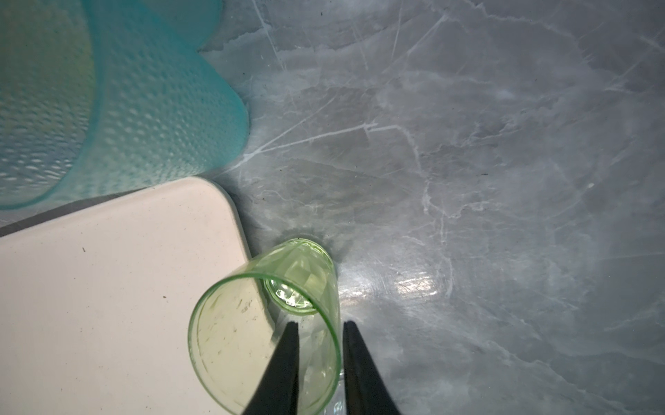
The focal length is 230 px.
Does the camera see point 87,264 at a greater distance than point 517,178? Yes
Tell me the distance between the camera and point 487,101. ~148 millimetres
does point 202,147 exceed 200 millimetres in distance from the camera No
What's the spatial distance between point 282,378 and point 517,178? ~174 millimetres
